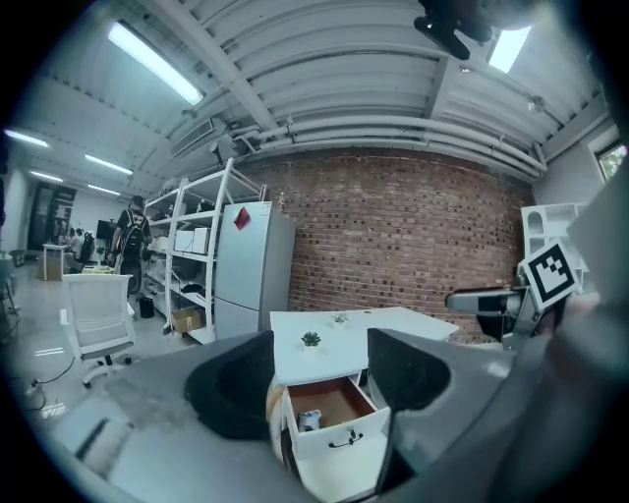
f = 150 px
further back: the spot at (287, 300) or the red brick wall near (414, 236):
The spot at (287, 300)
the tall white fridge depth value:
3.4 feet
